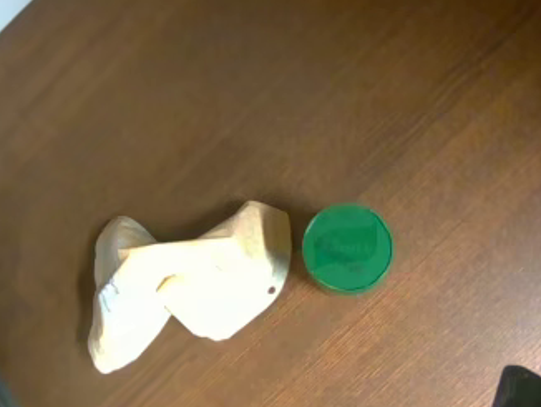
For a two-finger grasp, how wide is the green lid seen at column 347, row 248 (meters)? 0.066 m.
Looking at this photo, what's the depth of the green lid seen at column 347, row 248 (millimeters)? 399 mm.
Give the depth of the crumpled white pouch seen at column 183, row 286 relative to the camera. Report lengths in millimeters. 452 mm.
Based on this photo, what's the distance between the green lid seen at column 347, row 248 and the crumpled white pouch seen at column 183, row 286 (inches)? 5.6 in.
